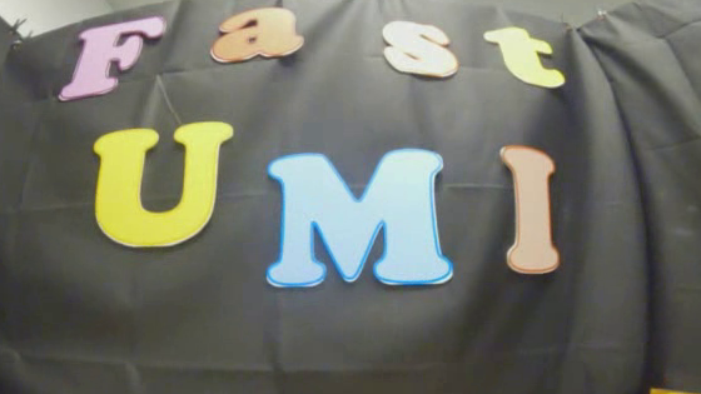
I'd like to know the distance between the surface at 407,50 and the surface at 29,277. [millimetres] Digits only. 1280
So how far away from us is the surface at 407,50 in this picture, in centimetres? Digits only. 112.6
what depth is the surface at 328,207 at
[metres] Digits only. 0.935
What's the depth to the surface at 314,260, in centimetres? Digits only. 89.1
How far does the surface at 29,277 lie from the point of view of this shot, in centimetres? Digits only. 80.5
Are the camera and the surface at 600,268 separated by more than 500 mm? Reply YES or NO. YES
